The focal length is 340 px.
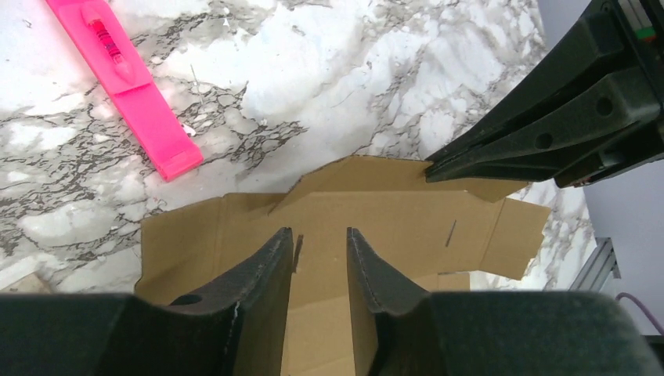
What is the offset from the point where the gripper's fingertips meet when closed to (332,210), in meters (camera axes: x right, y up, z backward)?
(0.005, 0.006, -0.096)

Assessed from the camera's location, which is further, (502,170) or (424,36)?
(424,36)

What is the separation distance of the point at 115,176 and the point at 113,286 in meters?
0.062

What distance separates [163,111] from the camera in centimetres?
20.4

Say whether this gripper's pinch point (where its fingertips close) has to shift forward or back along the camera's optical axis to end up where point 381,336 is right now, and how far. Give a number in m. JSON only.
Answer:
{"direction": "back", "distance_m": 0.098}

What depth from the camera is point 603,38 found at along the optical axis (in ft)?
0.456

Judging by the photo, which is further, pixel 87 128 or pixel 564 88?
pixel 87 128

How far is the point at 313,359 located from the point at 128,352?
0.814 feet

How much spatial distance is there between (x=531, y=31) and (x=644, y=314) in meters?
0.598

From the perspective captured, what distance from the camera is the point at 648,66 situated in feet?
0.433

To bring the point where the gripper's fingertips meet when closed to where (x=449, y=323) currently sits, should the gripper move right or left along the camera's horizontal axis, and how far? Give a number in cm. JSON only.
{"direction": "right", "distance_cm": 1.8}

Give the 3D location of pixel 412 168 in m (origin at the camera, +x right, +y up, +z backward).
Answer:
(0.051, 0.015, -0.223)

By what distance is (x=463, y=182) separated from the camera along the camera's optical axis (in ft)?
0.883

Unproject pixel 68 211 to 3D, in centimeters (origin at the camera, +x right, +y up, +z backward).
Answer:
(-14.3, -1.1, -18.1)

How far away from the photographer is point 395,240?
0.278 meters

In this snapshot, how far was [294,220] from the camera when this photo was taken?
236mm

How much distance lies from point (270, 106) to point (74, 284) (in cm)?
16.6

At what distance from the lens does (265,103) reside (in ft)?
0.841

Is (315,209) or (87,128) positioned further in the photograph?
(315,209)

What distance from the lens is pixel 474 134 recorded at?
0.662ft

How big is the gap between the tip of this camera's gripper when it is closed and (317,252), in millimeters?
103

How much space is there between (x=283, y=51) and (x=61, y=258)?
7.96 inches

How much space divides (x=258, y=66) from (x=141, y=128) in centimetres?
9.9

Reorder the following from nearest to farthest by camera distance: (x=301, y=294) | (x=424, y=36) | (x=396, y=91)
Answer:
(x=301, y=294), (x=396, y=91), (x=424, y=36)

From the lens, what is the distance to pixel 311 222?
0.241 meters

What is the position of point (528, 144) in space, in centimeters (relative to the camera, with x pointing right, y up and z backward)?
(10.2, 2.5, -17.7)

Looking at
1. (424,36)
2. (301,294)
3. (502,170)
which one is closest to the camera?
(502,170)
